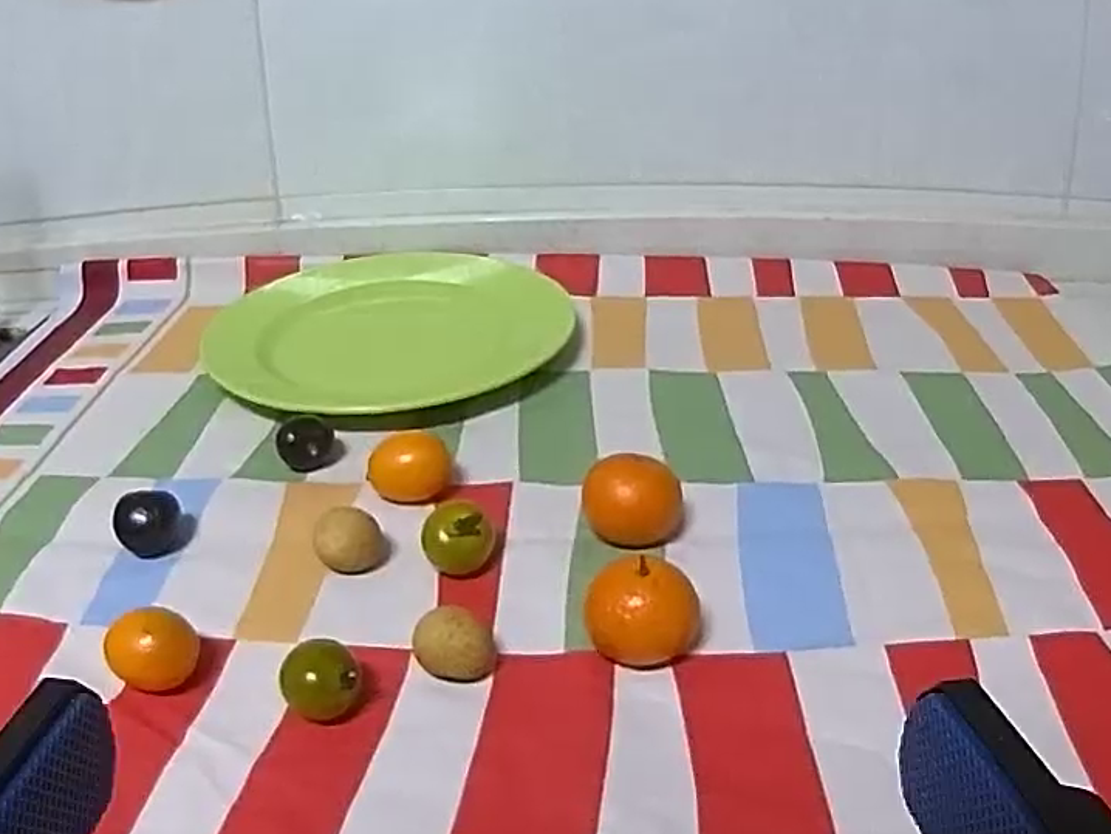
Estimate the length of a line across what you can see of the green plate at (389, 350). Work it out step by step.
Actual span ≈ 21.8 cm
Edge pixels: (200, 353), (576, 316)
Apparent span = sqrt((576 - 200)^2 + (353 - 316)^2) = 378 px
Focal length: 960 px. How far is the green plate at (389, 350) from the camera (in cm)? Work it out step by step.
Depth = focal length * actual span / apparent span = 960 * 21.8 / 378 = 55.4 cm
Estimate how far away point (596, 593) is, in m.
0.327
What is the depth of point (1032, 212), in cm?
62.5
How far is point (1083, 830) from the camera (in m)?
0.071
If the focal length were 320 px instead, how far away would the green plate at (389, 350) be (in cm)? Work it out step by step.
Depth = focal length * actual span / apparent span = 320 * 21.8 / 378 = 18.5 cm
